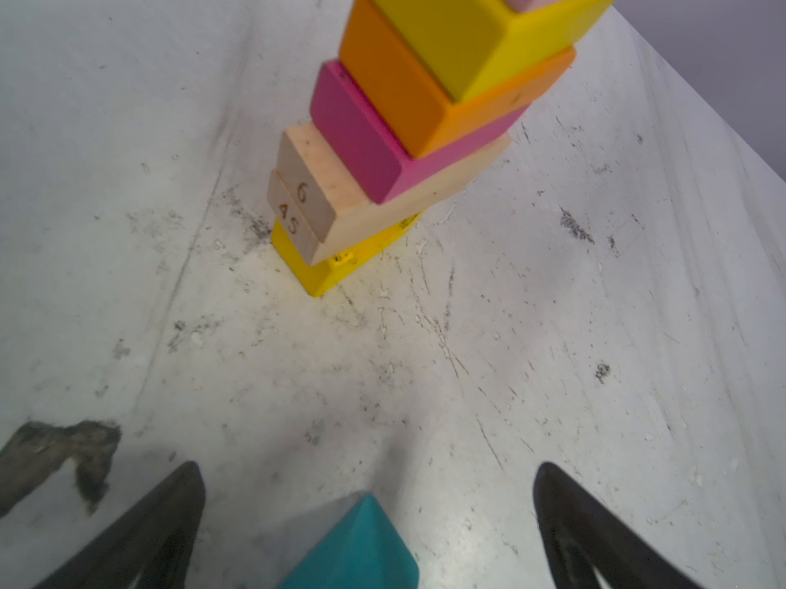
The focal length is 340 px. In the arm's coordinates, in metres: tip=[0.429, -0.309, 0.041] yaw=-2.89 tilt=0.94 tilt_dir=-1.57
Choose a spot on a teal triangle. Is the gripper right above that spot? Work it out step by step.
Teal triangle: pixel (362, 561)
Spot straight below the gripper: (347, 481)
Offset right in the image ≈ 0.001 m
Offset up in the image ≈ -0.019 m
Image right, in the arm's axes = (cos(yaw), sin(yaw)) = (cos(-2.89), sin(-2.89)) = (-0.969, -0.249)
Image up, in the arm's axes = (-sin(yaw), cos(yaw)) = (0.249, -0.969)
Move = offset right × image right + offset up × image up = 0.001 × (-0.969, -0.249) + (-0.019) × (0.249, -0.969) = (-0.006, 0.018) m
Goal = tip + move = (0.429, -0.309) + (-0.006, 0.018) = (0.423, -0.291) m
Distance to move = √((-0.006)² + 0.018²) = 0.019 m
Lined up (within 0.02 m)? 0.019 < 0.02, so yes
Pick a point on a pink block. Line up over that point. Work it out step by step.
Pink block: pixel (349, 122)
Spot straight below the gripper: (347, 481)
Offset right in the image ≈ -0.021 m
Offset up in the image ≈ 0.070 m
Image right, in the arm's axes = (cos(yaw), sin(yaw)) = (cos(-2.89), sin(-2.89)) = (-0.969, -0.249)
Image up, in the arm's axes = (-sin(yaw), cos(yaw)) = (0.249, -0.969)
Move = offset right × image right + offset up × image up = -0.021 × (-0.969, -0.249) + 0.070 × (0.249, -0.969) = (0.038, -0.063) m
Goal = tip + move = (0.429, -0.309) + (0.038, -0.063) = (0.467, -0.372) m
Distance to move = √(0.038² + (-0.063)²) = 0.074 m
Already lined up (within 0.02 m)? 0.074 ≥ 0.02, so no
